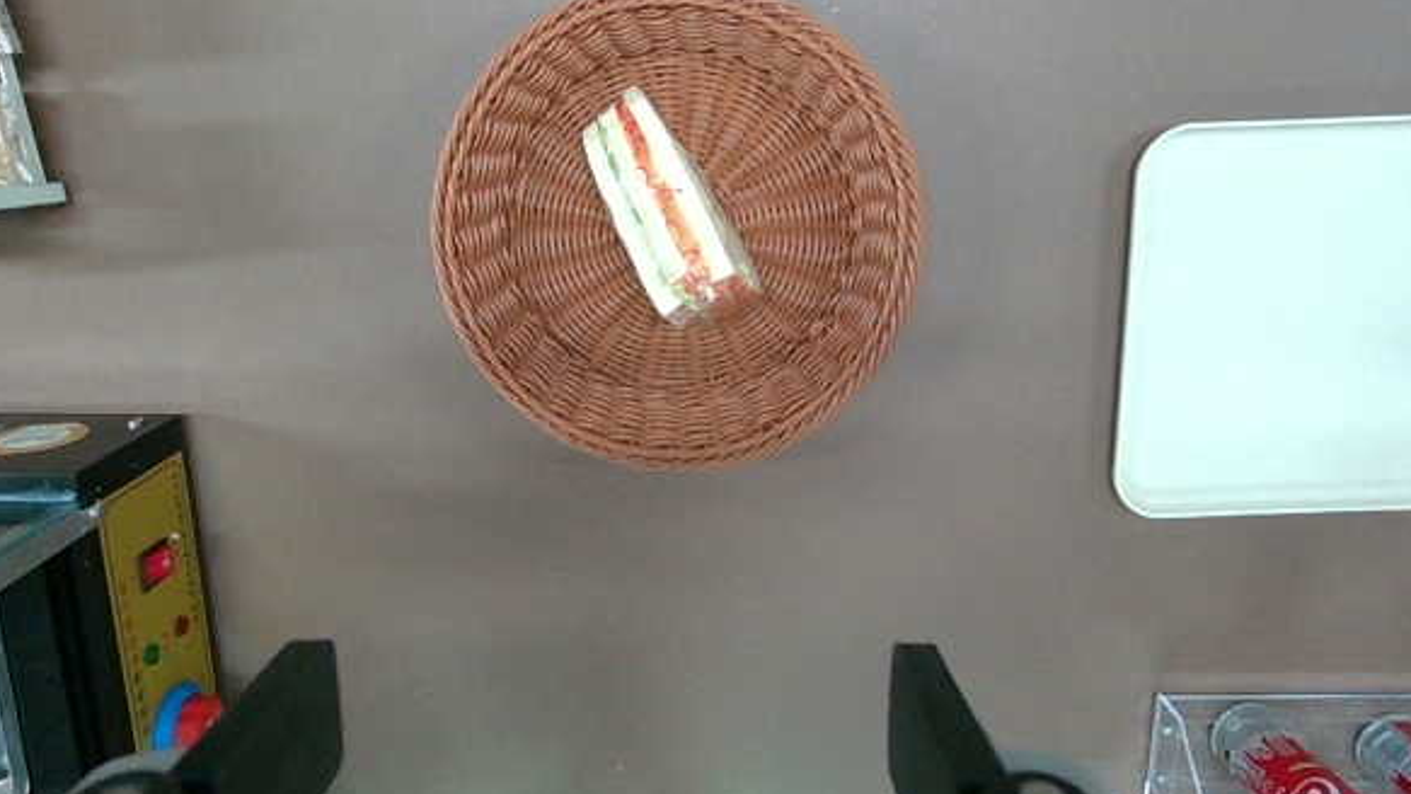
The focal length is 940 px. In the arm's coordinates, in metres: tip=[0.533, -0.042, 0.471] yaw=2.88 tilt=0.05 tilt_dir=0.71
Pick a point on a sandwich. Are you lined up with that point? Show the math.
Sandwich: pixel (666, 209)
Spot straight below the gripper: (683, 321)
Offset right in the picture ≈ -0.009 m
Offset up in the picture ≈ 0.057 m
Picture right, in the arm's axes = (cos(yaw), sin(yaw)) = (cos(2.88), sin(2.88)) = (-0.966, 0.259)
Picture up, in the arm's axes = (-sin(yaw), cos(yaw)) = (-0.259, -0.966)
Move = offset right · picture right + offset up · picture up = -0.009 · (-0.966, 0.259) + 0.057 · (-0.259, -0.966) = (-0.006, -0.057) m
Goal = tip + move = (0.533, -0.042) + (-0.006, -0.057) = (0.527, -0.099) m
Distance to move = √((-0.006)² + (-0.057)²) = 0.057 m
Lined up (within 0.02 m)? 0.057 ≥ 0.02, so no
